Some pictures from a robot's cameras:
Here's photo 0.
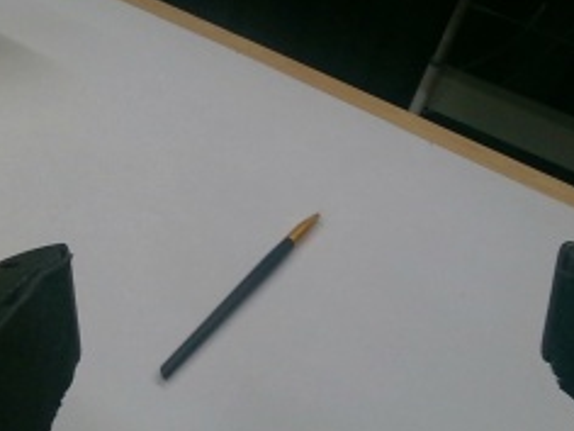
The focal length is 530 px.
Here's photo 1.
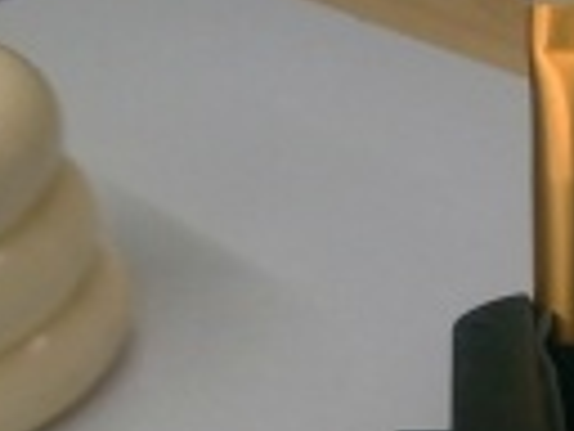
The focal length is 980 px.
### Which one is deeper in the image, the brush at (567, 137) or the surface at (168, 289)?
surface at (168, 289)

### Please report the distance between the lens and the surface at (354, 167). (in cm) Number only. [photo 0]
38.4

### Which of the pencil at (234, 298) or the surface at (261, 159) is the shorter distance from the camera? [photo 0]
pencil at (234, 298)

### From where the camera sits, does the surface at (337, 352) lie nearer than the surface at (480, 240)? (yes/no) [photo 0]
Yes.

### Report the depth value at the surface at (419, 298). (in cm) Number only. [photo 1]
33.4

